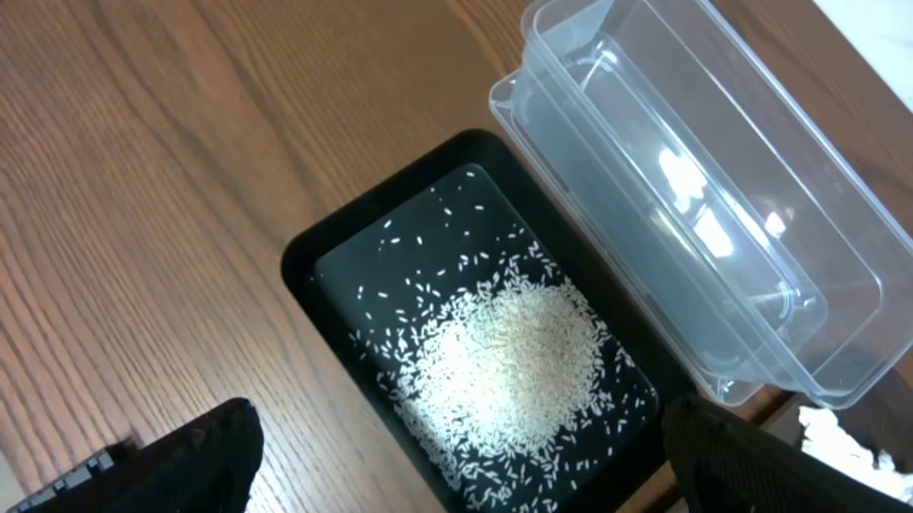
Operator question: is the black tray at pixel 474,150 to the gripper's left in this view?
Nope
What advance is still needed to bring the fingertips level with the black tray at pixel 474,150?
Around 300 mm
